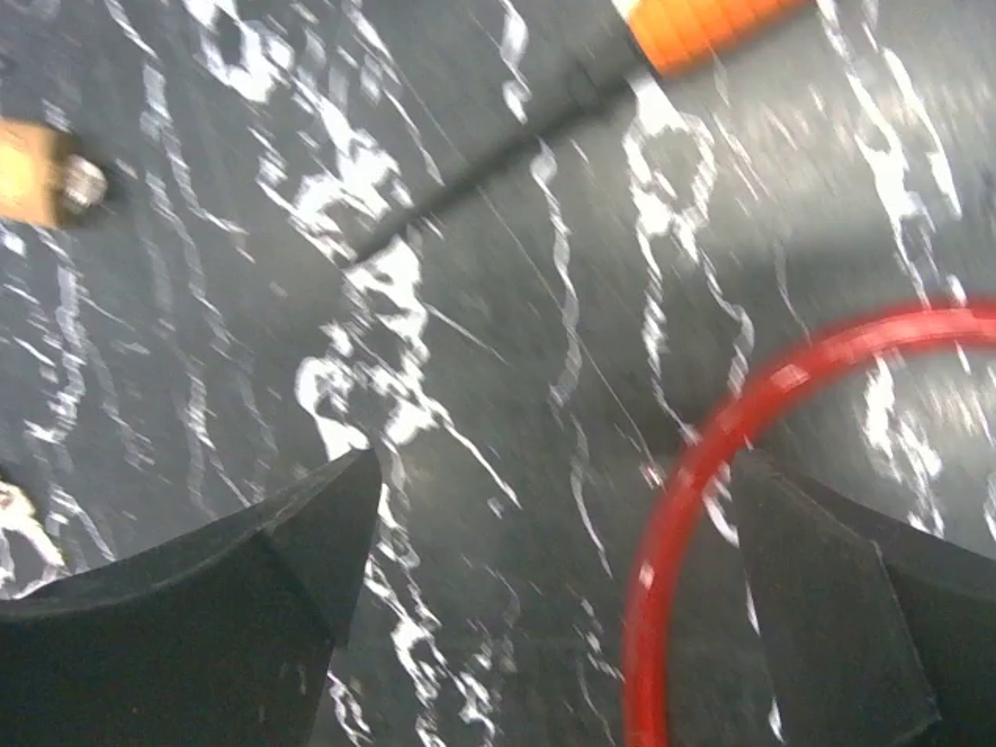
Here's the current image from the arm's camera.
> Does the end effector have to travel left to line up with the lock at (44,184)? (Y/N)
Y.
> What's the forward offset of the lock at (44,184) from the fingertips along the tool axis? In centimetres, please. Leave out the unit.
15.1
